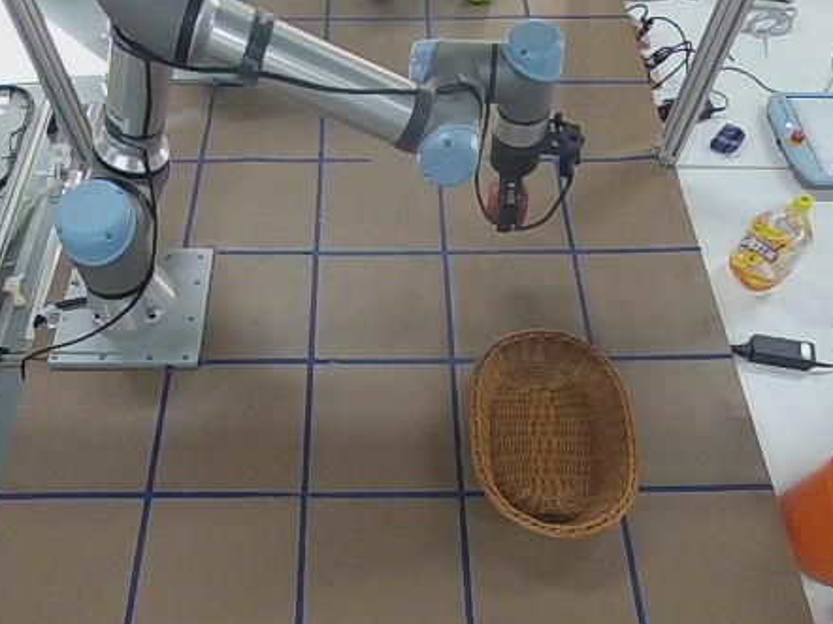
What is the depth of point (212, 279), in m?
1.266
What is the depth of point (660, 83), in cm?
160.2
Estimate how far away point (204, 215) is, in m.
1.345
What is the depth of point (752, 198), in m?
1.460
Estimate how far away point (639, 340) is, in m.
1.195
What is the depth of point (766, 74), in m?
1.666
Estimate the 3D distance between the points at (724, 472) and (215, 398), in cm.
81.3
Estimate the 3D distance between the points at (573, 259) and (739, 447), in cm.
43.8
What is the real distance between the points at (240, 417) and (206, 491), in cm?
13.4
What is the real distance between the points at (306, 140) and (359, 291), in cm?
41.2
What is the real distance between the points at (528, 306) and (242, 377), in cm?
51.5
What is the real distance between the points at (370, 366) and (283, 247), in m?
0.308
